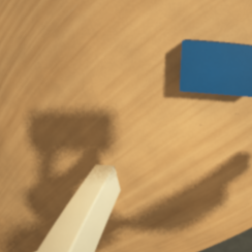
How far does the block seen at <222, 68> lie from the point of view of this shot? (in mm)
102 millimeters
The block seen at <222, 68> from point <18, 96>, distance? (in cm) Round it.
14 centimeters
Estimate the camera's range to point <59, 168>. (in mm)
184 millimeters
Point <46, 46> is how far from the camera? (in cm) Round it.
15 centimeters
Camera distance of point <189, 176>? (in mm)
151 millimeters
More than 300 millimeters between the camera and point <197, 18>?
No
